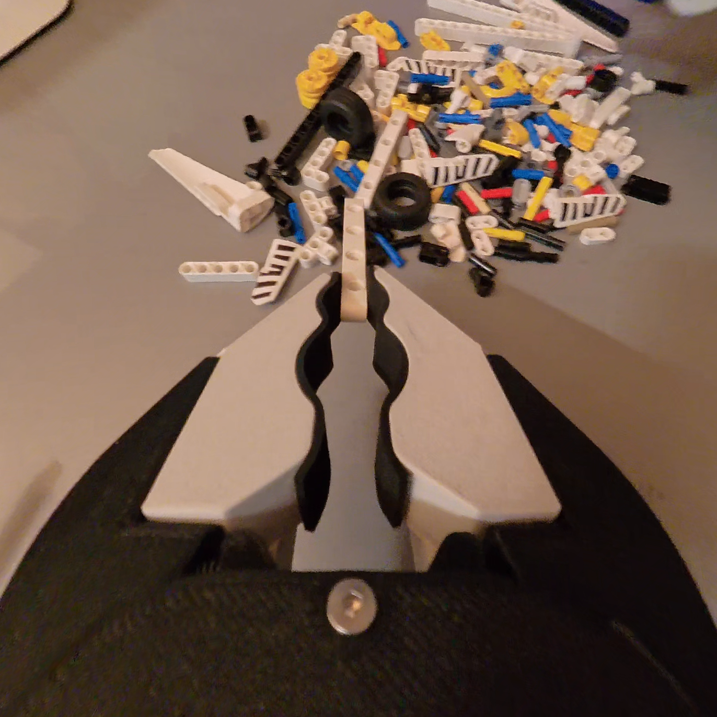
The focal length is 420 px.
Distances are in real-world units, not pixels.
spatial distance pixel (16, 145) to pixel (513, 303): 307 millimeters
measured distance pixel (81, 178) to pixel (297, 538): 232 millimeters
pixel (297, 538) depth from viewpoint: 175 millimeters
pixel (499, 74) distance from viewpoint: 239 millimeters
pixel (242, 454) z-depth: 75 millimeters
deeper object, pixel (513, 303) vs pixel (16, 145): pixel (16, 145)
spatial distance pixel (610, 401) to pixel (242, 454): 172 millimeters
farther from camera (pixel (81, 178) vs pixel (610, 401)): pixel (81, 178)
